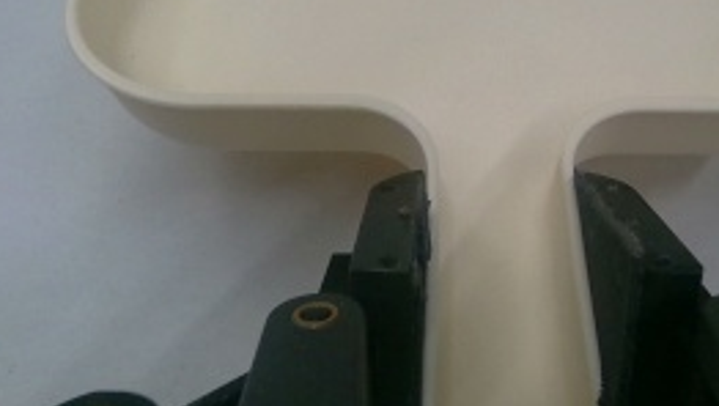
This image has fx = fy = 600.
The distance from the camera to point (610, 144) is 0.098 m.
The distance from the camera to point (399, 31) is 0.132 m.
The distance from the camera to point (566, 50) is 0.121 m.
